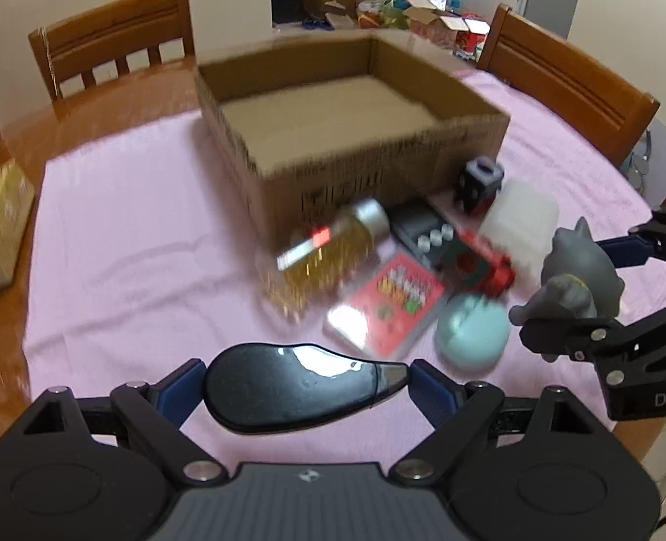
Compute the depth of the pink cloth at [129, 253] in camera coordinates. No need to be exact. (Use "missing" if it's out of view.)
266 mm

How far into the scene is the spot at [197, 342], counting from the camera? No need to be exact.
226 mm

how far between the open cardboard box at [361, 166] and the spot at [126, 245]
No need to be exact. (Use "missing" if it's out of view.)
203 mm

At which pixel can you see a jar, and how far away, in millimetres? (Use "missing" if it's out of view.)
[327, 253], 240 mm

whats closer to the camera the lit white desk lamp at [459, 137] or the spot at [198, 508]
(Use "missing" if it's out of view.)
missing

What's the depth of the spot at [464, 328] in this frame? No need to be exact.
225 mm

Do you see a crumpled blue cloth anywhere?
no

